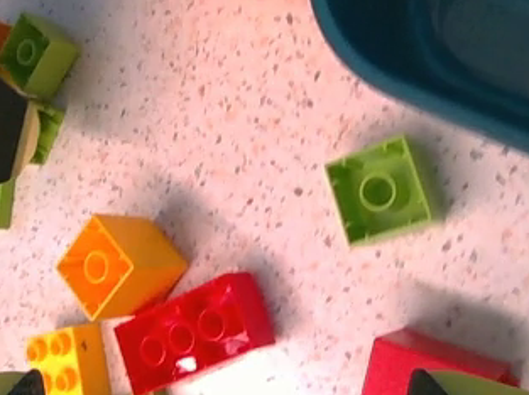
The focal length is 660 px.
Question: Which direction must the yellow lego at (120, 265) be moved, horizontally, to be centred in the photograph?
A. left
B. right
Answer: B

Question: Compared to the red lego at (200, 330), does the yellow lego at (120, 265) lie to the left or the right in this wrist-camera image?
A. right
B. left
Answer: B

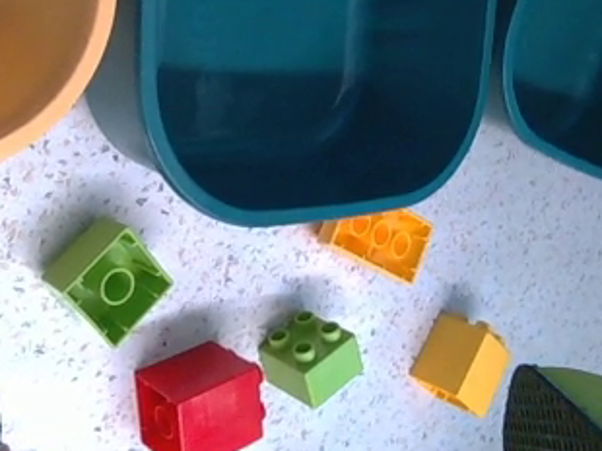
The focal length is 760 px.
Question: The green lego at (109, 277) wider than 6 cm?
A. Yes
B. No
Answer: B

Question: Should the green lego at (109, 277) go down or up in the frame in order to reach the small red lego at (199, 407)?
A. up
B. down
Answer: B

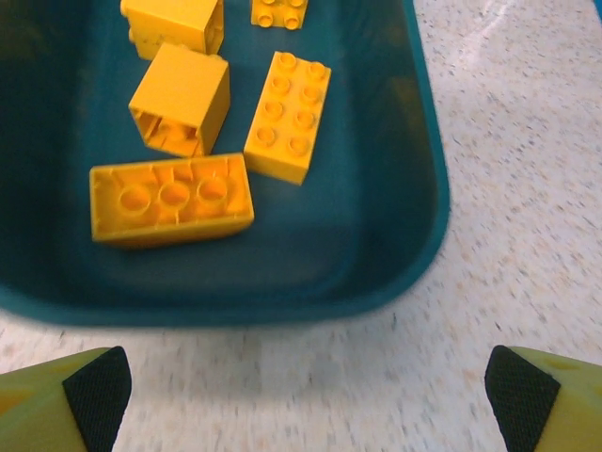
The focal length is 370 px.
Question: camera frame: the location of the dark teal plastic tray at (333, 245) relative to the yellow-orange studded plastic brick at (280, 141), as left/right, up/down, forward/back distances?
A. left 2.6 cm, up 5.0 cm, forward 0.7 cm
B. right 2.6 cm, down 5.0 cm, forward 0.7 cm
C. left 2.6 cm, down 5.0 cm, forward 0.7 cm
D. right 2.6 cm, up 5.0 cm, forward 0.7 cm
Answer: B

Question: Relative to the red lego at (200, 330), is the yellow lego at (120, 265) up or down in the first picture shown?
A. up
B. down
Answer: A

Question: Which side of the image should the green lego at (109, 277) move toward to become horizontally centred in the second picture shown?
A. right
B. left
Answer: A

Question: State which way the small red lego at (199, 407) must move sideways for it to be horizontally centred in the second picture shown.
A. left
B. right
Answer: B

